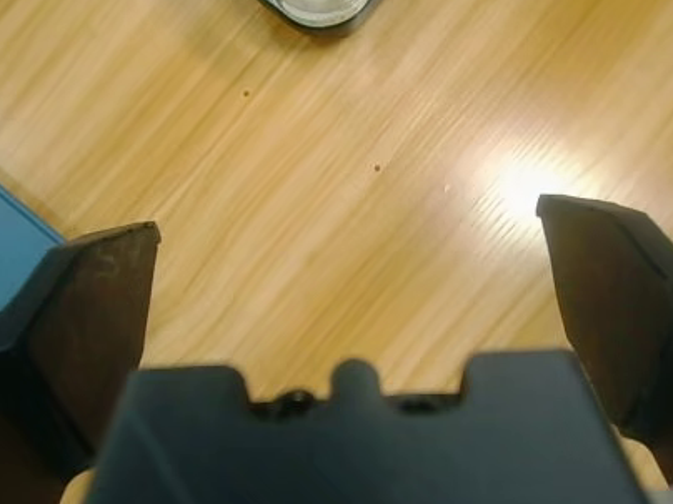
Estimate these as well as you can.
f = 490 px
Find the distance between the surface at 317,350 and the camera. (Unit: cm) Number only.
30.9
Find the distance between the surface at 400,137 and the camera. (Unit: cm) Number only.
31.7
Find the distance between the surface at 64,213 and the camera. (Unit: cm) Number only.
32.0
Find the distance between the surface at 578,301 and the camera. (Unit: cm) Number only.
10.2
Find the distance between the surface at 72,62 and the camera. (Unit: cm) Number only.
32.8
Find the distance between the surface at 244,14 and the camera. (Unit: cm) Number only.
32.6
